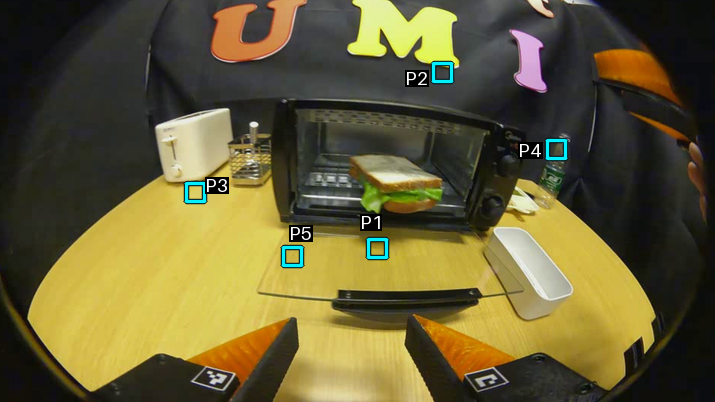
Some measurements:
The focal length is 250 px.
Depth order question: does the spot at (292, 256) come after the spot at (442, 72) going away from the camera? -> No
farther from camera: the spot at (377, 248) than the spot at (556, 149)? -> No
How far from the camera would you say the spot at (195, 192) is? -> 417 mm
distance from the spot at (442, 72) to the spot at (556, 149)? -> 409 mm
